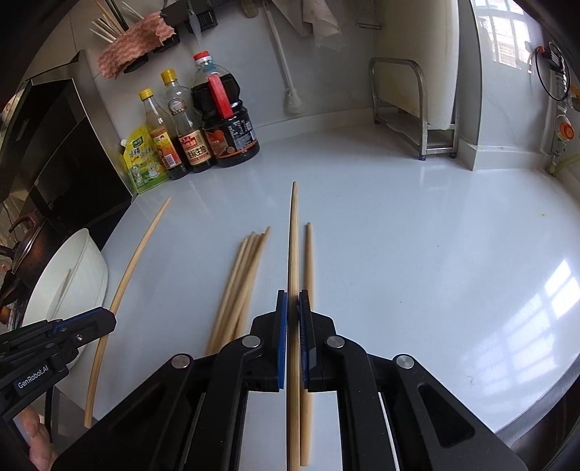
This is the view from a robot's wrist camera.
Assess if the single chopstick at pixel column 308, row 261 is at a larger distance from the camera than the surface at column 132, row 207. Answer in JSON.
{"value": false}
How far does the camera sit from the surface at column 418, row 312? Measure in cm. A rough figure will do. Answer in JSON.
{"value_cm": 16}
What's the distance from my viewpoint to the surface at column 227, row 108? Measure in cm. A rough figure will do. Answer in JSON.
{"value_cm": 35}
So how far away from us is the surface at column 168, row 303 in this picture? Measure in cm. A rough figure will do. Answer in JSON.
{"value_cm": 22}
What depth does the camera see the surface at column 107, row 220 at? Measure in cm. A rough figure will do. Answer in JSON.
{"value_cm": 49}
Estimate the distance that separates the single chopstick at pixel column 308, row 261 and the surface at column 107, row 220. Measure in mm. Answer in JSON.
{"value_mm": 633}
